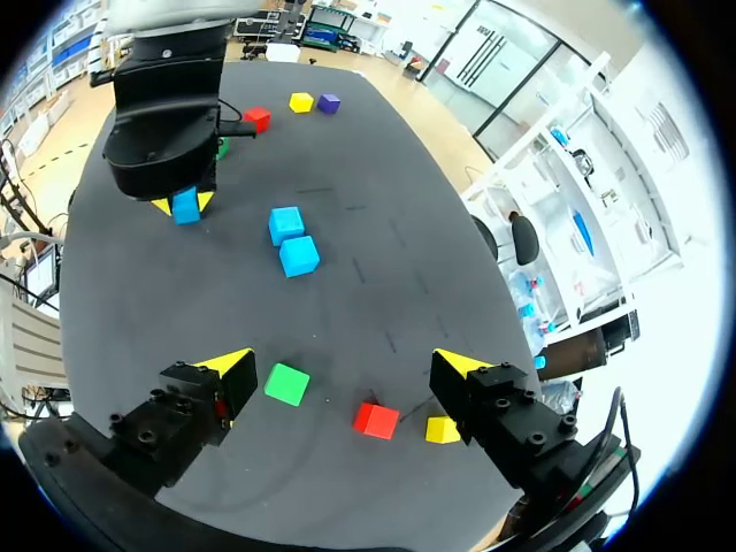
Would the gripper, opening to 3 in, be wide enough for the blue cube at pixel (284, 221)?
(A) No
(B) Yes
Answer: B
In the wrist camera image, does the blue cube at pixel (284, 221) need to be moved right or left to be at the yellow cube at pixel (441, 428)?
(A) right
(B) left
Answer: A
To put the green cube at pixel (288, 384) where the yellow cube at pixel (441, 428) is, should it go right or left in the photo?
(A) left
(B) right
Answer: B
Measured from the blue cube at pixel (284, 221), is the yellow cube at pixel (441, 428) up or down in the camera frame?
(A) up
(B) down
Answer: B
What camera-frame translation would place the blue cube at pixel (284, 221) exactly where the red cube at pixel (376, 420) is (left/right, up/down, forward/back)?
(A) 4 in left, 7 in down, 2 in back
(B) 4 in left, 7 in up, 2 in back
(C) 4 in right, 7 in up, 2 in back
(D) 4 in right, 7 in down, 2 in back
Answer: D
